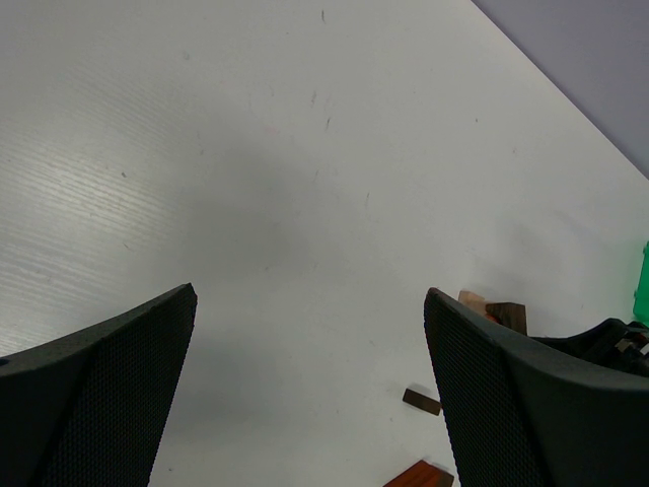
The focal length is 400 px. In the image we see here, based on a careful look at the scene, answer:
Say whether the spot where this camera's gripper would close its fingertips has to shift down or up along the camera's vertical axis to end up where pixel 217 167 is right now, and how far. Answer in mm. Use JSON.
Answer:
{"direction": "up", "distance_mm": 85}

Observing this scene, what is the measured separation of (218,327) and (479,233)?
343mm

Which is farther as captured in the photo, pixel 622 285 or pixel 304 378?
pixel 622 285

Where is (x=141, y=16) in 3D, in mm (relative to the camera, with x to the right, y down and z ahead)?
(-146, -185, 316)

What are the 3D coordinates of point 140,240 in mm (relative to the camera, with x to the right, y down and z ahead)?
(-144, -4, 312)

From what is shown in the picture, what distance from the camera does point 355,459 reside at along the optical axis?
15.96 inches

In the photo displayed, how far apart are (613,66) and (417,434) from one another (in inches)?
22.48

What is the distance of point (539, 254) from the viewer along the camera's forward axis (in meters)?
0.57

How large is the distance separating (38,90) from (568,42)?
24.77 inches

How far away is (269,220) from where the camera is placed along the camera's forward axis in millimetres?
366

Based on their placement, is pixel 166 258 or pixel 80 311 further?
pixel 166 258

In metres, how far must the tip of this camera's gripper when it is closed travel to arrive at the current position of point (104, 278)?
0.22

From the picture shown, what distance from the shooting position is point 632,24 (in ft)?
1.62

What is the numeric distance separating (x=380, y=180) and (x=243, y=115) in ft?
0.52

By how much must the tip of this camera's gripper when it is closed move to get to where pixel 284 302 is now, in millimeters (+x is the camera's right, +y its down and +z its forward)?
(-30, 35, 222)

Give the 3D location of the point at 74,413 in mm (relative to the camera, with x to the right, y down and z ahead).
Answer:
(-50, 34, 79)

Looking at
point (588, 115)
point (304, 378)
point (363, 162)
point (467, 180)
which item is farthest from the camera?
point (588, 115)

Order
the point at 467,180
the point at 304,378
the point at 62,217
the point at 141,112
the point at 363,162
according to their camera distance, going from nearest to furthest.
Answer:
the point at 62,217
the point at 141,112
the point at 304,378
the point at 363,162
the point at 467,180

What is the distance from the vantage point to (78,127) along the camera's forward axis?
0.961ft

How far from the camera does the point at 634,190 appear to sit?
0.71 metres

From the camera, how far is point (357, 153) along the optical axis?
415 mm

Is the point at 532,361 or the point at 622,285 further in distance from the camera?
the point at 622,285

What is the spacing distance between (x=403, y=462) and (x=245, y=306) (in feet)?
0.84

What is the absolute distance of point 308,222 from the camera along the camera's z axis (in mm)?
385

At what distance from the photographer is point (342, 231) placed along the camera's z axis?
0.40 m

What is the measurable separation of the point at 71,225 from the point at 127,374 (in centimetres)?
23.8

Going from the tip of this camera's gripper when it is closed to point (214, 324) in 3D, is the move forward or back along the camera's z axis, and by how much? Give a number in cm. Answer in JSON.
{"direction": "forward", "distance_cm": 19.0}
